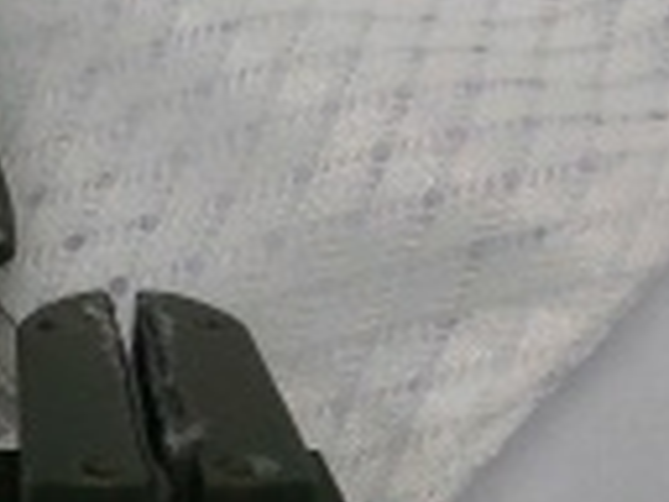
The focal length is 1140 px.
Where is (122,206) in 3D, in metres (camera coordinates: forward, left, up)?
(0.125, 0.023, 0.005)

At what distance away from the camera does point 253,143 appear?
13.0 cm

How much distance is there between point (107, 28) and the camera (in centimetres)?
13.8

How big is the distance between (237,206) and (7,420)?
0.035 meters

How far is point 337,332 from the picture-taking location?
12.1 centimetres

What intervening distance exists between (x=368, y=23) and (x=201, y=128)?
0.025m

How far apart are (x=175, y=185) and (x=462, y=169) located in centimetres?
3.1

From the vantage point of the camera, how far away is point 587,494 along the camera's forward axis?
0.118m

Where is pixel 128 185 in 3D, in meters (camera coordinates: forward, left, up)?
(0.126, 0.023, 0.007)

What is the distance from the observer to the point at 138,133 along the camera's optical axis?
130 mm

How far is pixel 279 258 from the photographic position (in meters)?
0.124

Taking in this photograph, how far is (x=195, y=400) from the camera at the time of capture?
8.5cm

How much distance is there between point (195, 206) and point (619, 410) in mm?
48

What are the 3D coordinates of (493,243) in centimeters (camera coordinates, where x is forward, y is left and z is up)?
(12.9, -1.6, 0.1)

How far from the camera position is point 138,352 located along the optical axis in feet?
0.311

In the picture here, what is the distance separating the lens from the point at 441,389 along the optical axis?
120 millimetres
